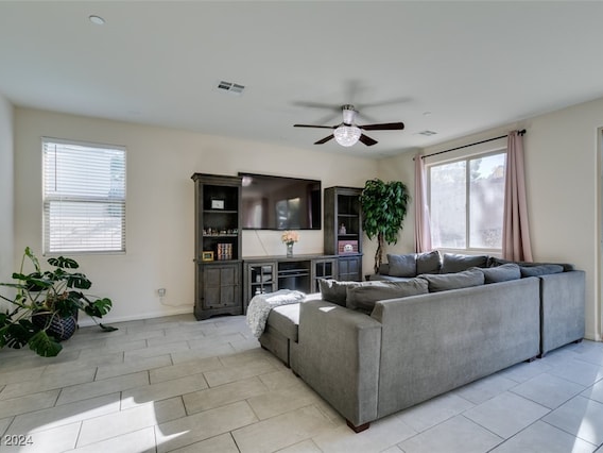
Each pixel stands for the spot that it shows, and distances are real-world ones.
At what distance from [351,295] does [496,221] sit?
3.43m

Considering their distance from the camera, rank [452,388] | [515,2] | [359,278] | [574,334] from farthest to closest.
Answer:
1. [359,278]
2. [574,334]
3. [452,388]
4. [515,2]

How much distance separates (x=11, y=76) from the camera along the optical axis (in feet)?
10.3

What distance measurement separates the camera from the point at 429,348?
220 cm

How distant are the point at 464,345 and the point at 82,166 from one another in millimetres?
4922

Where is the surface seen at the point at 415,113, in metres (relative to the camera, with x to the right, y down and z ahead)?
(1.46, -1.44, 3.92)

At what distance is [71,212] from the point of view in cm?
423

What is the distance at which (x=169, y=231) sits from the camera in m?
4.73

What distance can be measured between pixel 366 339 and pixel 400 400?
57cm

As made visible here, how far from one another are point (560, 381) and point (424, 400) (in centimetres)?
134

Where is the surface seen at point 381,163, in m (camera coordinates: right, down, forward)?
(1.71, -1.34, 6.54)

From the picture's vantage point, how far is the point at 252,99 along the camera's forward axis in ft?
11.8

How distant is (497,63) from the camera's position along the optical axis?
2.71 metres

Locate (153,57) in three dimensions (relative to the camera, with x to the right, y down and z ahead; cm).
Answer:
(-128, -146, 275)

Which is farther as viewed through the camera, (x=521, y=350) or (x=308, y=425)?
(x=521, y=350)

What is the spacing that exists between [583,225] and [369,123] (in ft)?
9.40

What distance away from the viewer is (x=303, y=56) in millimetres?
2676

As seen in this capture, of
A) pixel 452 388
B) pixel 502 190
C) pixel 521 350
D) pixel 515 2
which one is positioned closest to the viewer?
pixel 515 2

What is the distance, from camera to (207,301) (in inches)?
176

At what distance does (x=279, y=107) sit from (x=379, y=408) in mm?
3289

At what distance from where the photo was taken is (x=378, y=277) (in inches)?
199

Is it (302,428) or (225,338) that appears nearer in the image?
(302,428)
